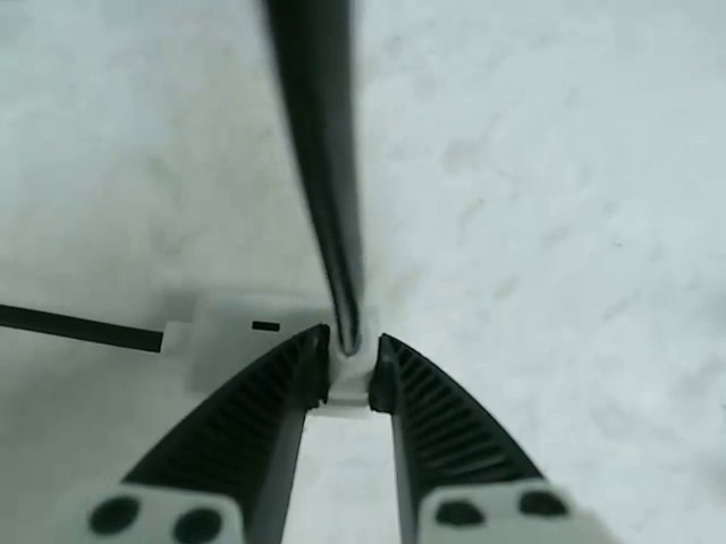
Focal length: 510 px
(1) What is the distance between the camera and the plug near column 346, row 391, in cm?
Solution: ~13 cm
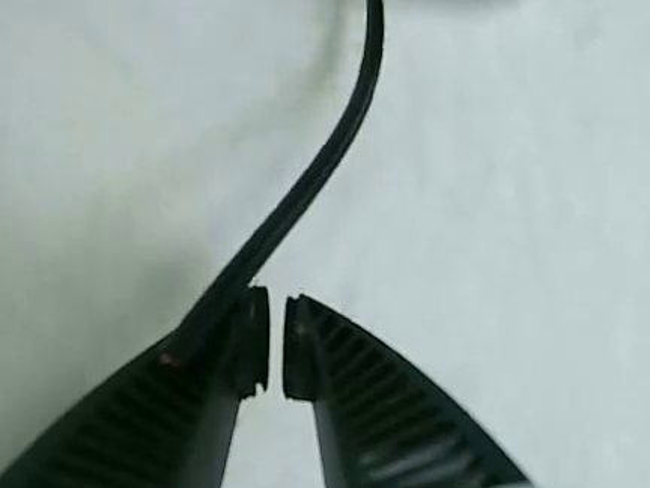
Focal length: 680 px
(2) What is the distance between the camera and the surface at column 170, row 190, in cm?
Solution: ~16 cm
